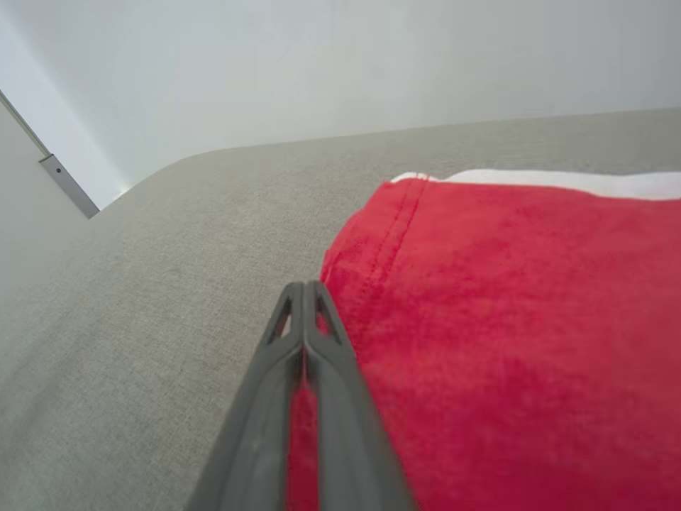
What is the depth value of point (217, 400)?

16.9 centimeters.

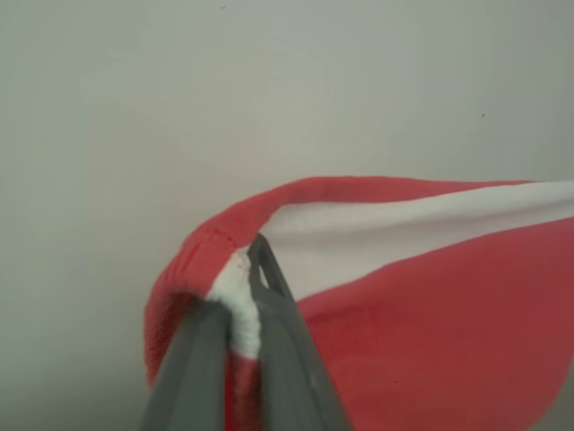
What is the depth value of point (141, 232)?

24.7 centimeters.

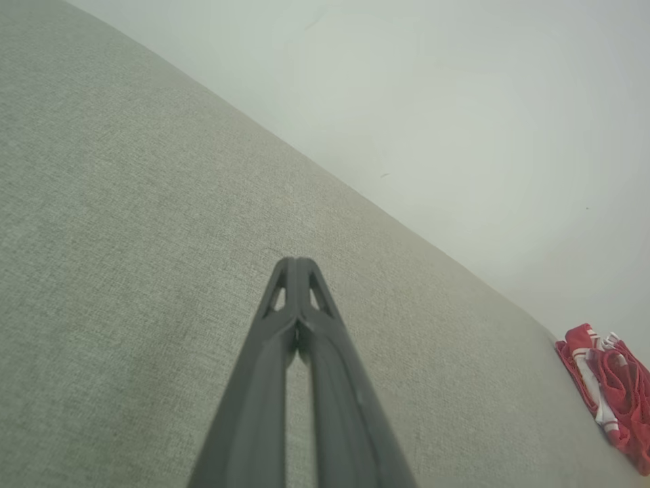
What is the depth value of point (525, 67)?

54.7 centimeters.

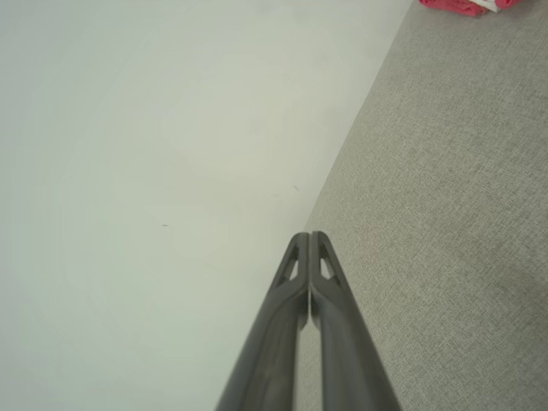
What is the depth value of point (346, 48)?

52.1 centimeters.

